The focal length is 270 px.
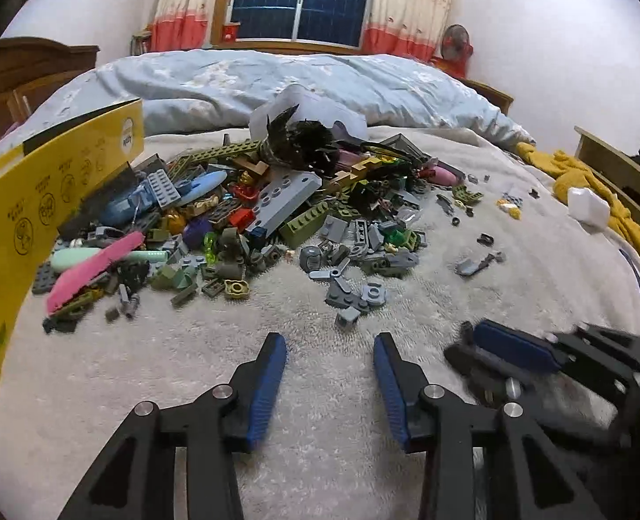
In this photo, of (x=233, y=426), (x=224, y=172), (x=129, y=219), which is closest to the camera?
(x=233, y=426)

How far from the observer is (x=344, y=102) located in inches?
19.99

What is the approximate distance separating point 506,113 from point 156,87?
2267 mm

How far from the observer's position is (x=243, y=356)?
0.368ft

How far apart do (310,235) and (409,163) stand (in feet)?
0.37

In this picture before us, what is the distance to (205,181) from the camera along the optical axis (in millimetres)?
190

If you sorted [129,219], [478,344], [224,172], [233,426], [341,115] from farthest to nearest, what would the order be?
[341,115]
[224,172]
[129,219]
[478,344]
[233,426]

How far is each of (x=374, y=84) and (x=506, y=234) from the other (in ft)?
1.77

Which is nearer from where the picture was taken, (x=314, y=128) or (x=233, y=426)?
(x=233, y=426)

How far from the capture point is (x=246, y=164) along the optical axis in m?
0.22

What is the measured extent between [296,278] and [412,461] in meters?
0.11

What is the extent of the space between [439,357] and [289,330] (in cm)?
7.6

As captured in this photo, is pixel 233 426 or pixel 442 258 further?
pixel 442 258

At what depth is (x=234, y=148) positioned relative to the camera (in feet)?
0.70

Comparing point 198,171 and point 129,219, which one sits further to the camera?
point 198,171

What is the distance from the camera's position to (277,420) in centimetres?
9.2

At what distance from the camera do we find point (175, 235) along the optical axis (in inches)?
6.51

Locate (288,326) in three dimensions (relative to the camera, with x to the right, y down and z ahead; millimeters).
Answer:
(-15, 32, 127)

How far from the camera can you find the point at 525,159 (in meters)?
0.61

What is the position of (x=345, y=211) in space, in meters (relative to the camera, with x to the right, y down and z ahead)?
(0.018, -0.035, 0.192)

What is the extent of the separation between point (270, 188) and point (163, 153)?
0.873 feet

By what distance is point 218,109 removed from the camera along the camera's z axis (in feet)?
1.42

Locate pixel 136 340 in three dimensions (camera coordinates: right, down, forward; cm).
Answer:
(-9.1, 3.8, 10.8)
